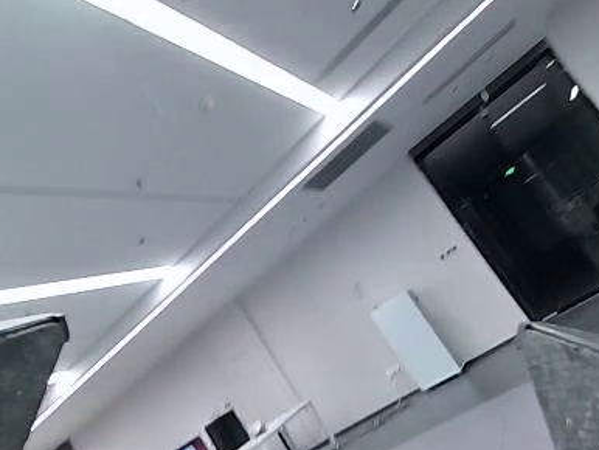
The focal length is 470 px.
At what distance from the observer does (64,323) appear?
0.295 ft

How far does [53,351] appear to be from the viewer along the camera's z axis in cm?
8.6

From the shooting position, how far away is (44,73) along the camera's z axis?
201.4 centimetres

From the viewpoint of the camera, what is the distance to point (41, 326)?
0.269ft

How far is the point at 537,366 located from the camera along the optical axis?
0.281 ft

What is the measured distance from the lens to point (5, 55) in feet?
6.106

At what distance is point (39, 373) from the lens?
81mm
